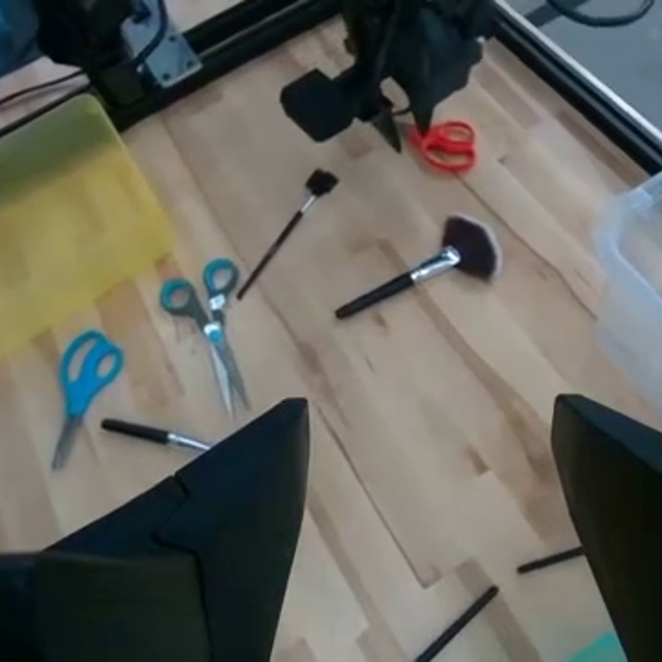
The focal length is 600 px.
Would taping a card over the left half of the image leave the yellow tray seen at column 0, row 245 mostly uncovered? Answer: no
Where, left or right, would the red-handled scissors be in a top-bottom flipped copy of the picture? Answer: right
